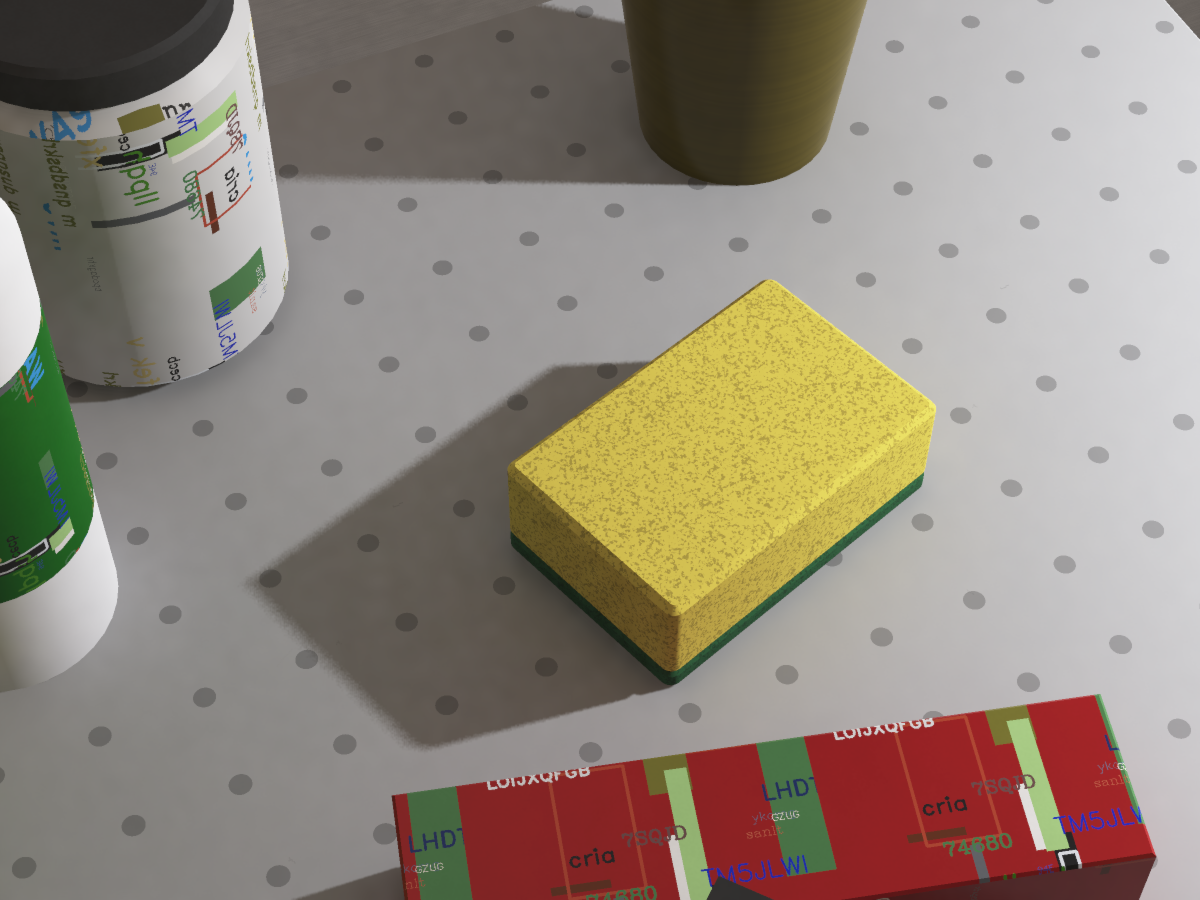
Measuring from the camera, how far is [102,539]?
0.63 m

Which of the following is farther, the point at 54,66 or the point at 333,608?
the point at 333,608

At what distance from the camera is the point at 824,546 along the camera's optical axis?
646 mm

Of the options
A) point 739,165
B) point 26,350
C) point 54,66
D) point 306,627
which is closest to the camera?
point 26,350

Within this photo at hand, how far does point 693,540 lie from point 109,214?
17.8cm

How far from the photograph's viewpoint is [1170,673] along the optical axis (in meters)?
0.64

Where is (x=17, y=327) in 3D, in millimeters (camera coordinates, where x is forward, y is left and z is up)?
(542, 134, 28)

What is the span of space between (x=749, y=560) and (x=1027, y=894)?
0.367 feet

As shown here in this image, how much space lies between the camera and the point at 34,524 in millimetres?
585

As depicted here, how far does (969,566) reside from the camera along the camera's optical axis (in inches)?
25.82

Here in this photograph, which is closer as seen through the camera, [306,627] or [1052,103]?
[306,627]

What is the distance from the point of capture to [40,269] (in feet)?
2.13

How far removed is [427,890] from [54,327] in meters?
0.21

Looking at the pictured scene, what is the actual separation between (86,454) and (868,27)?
0.30m

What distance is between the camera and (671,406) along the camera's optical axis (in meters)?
0.64

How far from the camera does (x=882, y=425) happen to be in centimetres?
63.9

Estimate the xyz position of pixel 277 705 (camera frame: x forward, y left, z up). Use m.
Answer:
(0.628, 0.086, -0.068)

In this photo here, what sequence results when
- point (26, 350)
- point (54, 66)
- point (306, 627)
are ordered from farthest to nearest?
point (306, 627) → point (54, 66) → point (26, 350)

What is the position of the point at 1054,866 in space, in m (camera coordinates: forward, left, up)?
(0.558, -0.108, -0.099)

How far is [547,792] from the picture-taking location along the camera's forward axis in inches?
22.44

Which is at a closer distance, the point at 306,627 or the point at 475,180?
the point at 306,627

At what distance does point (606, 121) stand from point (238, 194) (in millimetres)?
153
